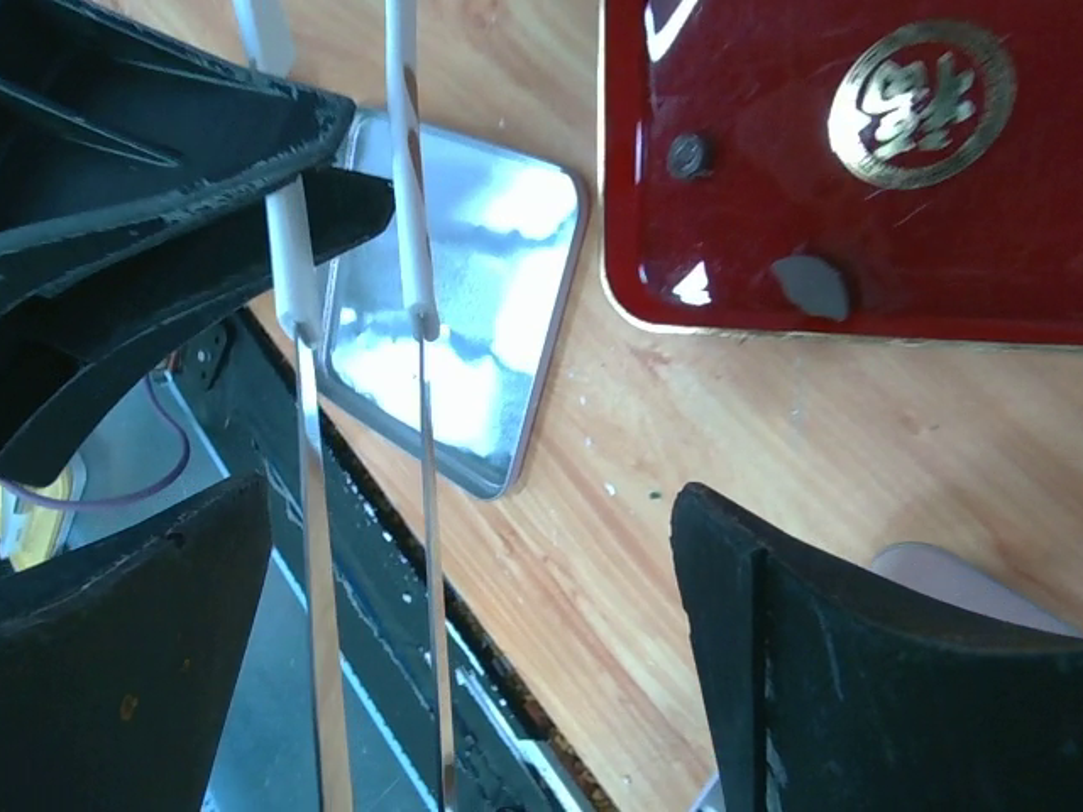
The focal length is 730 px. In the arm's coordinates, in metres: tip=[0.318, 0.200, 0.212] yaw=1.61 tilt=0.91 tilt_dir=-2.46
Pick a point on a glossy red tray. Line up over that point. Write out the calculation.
Glossy red tray: at (967, 144)
Going straight down, the gripper lands at: (780, 372)
Offset right in the image ≈ 0.059 m
Offset up in the image ≈ 0.085 m
Image right, in the arm's axes = (cos(yaw), sin(yaw)) = (cos(1.61), sin(1.61)) = (-0.039, 0.999)
Image up, in the arm's axes = (-sin(yaw), cos(yaw)) = (-0.999, -0.039)
Move = offset right × image right + offset up × image up = 0.059 × (-0.039, 0.999) + 0.085 × (-0.999, -0.039) = (-0.087, 0.056) m
Goal = tip + move = (0.318, 0.200) + (-0.087, 0.056) = (0.231, 0.256) m
Length of the move = √((-0.087)² + 0.056²) = 0.103 m
Already lined up (within 0.02 m)? 0.103 ≥ 0.02, so no
